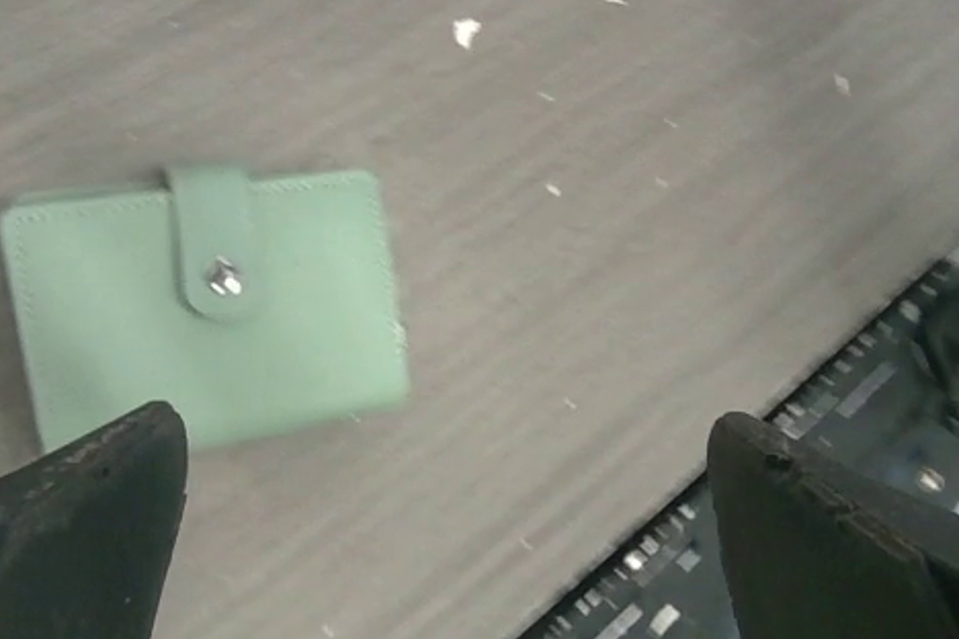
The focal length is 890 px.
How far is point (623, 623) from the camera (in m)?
0.338
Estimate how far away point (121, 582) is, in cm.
12.0
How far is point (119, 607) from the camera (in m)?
0.119
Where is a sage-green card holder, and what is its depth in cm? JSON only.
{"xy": [201, 285], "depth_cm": 24.1}
